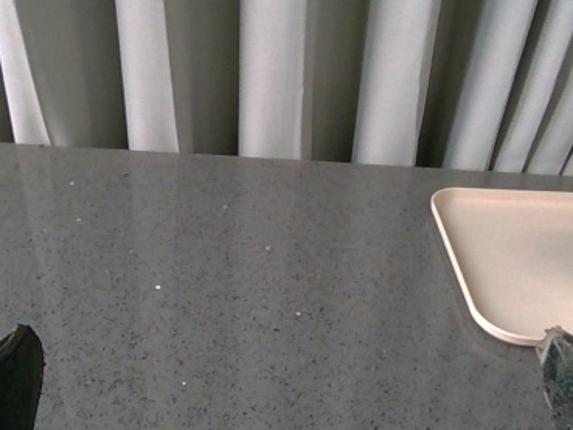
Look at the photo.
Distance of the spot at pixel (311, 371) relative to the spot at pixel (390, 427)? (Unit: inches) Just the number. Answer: 2.5
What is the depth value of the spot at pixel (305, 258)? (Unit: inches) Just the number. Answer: 21.2
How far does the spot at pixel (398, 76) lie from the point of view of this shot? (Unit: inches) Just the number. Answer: 25.7
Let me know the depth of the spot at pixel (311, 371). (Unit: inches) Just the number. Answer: 16.6
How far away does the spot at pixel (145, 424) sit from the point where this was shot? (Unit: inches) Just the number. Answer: 14.7
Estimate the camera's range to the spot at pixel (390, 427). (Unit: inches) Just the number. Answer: 15.2
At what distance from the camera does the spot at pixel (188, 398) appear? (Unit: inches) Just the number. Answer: 15.5
